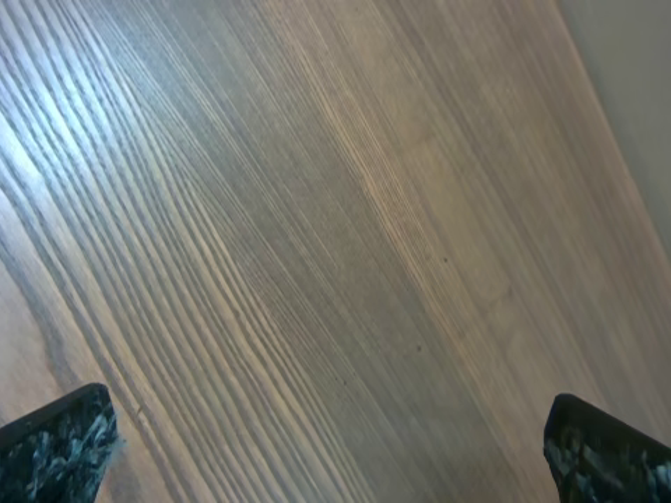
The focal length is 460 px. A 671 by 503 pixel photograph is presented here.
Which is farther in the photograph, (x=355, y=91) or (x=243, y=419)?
(x=355, y=91)

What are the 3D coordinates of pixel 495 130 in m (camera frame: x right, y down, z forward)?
(0.159, -0.120, 0.448)

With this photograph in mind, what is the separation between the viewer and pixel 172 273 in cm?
28.6

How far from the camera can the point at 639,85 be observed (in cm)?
52.5

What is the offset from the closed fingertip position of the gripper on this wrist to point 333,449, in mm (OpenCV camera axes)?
(-1, 108, 228)

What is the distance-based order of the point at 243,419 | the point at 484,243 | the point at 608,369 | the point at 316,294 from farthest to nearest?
1. the point at 608,369
2. the point at 484,243
3. the point at 316,294
4. the point at 243,419

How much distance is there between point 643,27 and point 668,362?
393 millimetres

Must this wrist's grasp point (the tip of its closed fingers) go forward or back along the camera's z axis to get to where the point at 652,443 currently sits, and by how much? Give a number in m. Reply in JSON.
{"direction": "back", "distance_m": 0.025}

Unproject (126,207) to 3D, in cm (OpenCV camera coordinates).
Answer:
(-12.8, -2.7, 27.7)

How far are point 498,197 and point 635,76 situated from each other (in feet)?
0.851

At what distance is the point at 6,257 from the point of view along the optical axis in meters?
0.245

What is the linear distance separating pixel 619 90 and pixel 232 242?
20.09 inches

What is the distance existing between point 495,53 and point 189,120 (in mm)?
329

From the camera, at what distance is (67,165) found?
10.42 inches

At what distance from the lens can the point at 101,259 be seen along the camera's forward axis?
0.267m

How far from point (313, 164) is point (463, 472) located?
0.282 metres

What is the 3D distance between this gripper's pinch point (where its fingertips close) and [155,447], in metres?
0.220

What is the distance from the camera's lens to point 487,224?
0.426 metres

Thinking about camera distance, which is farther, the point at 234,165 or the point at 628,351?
the point at 628,351

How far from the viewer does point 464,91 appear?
0.434m

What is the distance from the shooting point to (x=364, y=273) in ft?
1.162

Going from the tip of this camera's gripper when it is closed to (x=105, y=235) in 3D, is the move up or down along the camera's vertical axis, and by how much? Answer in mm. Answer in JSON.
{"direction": "up", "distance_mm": 44}

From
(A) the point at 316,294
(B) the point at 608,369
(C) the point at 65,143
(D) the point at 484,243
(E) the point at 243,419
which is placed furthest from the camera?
(B) the point at 608,369

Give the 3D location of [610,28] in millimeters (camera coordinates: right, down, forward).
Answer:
(316, -257, 516)

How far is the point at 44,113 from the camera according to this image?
0.860ft

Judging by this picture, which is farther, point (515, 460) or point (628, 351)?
point (628, 351)

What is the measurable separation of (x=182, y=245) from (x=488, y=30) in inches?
15.00
